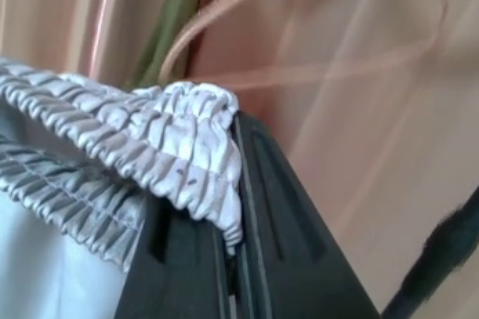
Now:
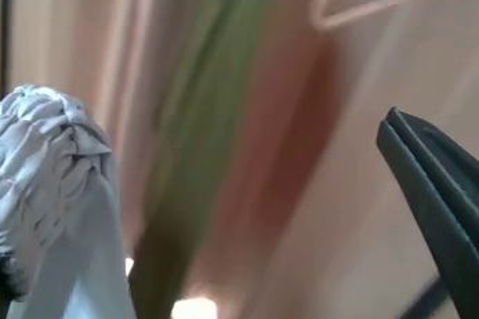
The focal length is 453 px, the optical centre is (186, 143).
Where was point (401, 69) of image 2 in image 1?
[330, 133]
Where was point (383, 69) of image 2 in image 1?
[314, 133]
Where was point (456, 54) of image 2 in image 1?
[377, 121]
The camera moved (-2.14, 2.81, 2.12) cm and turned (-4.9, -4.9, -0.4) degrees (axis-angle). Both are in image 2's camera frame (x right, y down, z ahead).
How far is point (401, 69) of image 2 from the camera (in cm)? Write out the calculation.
Match in image 1: (330, 133)
Lens distortion: small
Without the rotation = (330, 133) rotated by (4.9, 4.9, 0.4) degrees = (375, 94)
Parallax in x = 375 − 401 = -26 px
Pixels from centre = 375 − 186 = 189 px
Depth = (focal length × move right − pixels from centre × move ahead) ÷ parallax = (453 × (-2.14) − 189 × 2.12) ÷ (-26) = (-969.42 − 400.68) ÷ (-26) = -1370.1 ÷ (-26) = 52.7 cm
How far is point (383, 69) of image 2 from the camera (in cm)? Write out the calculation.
Match in image 1: (314, 133)
Lens distortion: small
Without the rotation = (314, 133) rotated by (4.9, 4.9, 0.4) degrees = (358, 94)
Parallax in x = 358 − 383 = -25 px
Pixels from centre = 358 − 186 = 172 px
Depth = (focal length × move right − pixels from centre × move ahead) ÷ parallax = (453 × (-2.14) − 172 × 2.12) ÷ (-25) = (-969.42 − 364.64) ÷ (-25) = -1334.06 ÷ (-25) = 53.4 cm
